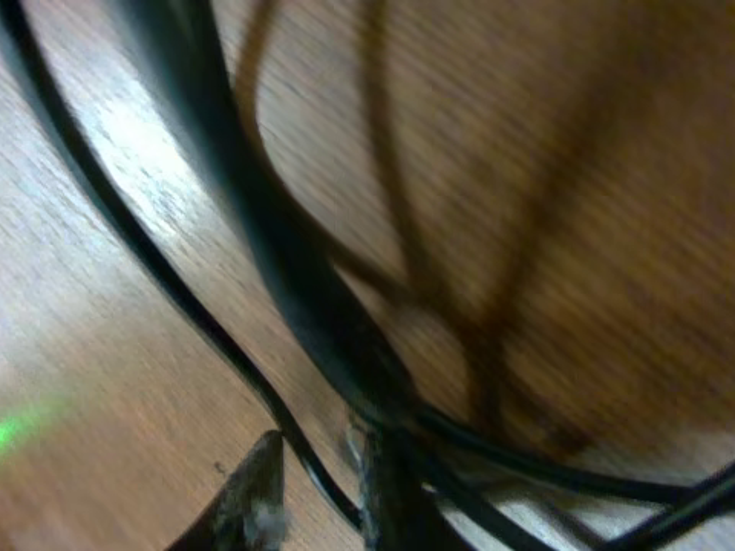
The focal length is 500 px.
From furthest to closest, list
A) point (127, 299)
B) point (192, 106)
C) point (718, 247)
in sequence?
point (127, 299) → point (192, 106) → point (718, 247)

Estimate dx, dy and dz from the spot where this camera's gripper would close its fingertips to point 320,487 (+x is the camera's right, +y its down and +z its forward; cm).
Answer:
(-0.2, 1.0, 0.9)

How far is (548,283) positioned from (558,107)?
25 mm

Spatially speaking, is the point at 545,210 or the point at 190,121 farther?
the point at 190,121

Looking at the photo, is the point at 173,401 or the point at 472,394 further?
the point at 173,401

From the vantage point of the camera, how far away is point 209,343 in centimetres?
10.7

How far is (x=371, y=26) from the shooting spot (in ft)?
0.24

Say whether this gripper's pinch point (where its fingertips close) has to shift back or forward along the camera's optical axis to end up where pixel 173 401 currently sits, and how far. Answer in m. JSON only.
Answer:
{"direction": "forward", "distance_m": 0.022}

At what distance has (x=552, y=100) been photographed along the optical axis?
68 millimetres

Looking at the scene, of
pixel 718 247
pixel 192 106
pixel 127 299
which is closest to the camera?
pixel 718 247

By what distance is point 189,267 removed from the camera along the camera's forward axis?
103 mm

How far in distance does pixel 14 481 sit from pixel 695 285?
0.20 meters

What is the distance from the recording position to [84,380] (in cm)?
13.0

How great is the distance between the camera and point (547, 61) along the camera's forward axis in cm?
6.7

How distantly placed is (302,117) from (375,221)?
22mm

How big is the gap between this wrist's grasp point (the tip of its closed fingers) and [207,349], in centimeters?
3.6

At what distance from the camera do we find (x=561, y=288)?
75 mm

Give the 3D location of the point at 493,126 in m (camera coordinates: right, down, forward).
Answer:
(0.018, -0.021, 0.072)

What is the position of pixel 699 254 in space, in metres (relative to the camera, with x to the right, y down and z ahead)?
(0.042, -0.003, 0.067)

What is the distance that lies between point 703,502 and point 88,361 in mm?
133

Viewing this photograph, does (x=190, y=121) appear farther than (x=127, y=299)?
No

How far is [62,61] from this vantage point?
102 mm

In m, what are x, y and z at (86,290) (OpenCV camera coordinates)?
(-0.071, 0.004, 0.119)

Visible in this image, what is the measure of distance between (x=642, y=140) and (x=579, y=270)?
1.9 centimetres

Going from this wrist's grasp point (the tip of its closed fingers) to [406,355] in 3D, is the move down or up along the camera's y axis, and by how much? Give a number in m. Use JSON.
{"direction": "up", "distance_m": 0.020}

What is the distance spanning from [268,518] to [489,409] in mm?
39

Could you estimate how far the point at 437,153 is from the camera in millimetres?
76
